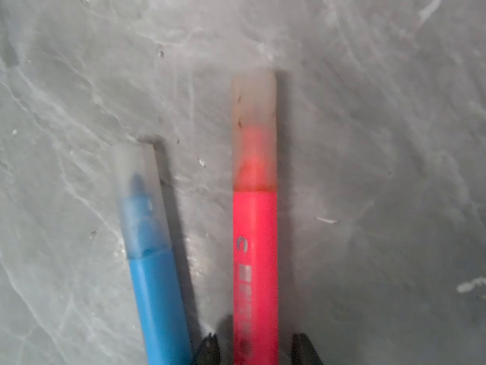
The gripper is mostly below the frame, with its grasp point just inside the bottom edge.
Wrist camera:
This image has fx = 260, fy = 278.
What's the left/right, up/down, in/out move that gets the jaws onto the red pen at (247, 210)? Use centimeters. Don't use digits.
left by zero centimetres, up by five centimetres, forward by one centimetre
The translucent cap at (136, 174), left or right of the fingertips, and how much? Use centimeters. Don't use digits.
left by four centimetres
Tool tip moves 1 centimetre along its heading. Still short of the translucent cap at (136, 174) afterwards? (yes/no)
yes
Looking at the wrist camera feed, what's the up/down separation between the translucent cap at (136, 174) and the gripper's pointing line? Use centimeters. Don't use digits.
up by five centimetres
